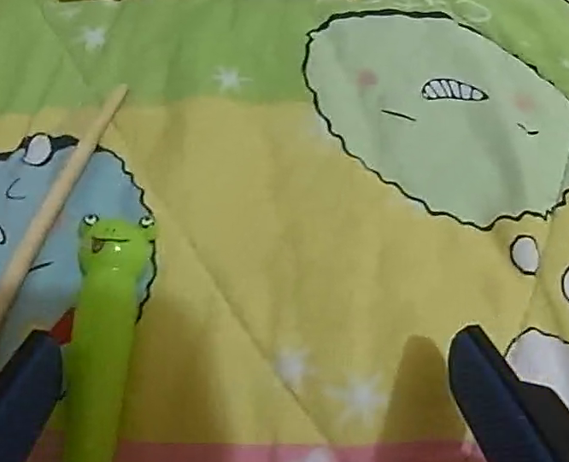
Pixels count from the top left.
- Check: pixel x=484, y=428 nearer than 2.3 in to camera?
(a) Yes
(b) No
- b
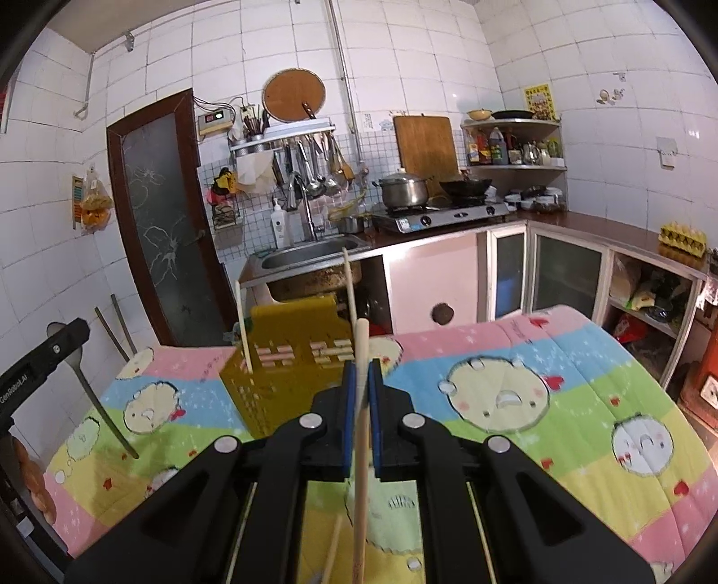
- Check: pixel x=203, y=236 nearer than 31 in to camera?
(a) No
(b) Yes
- a
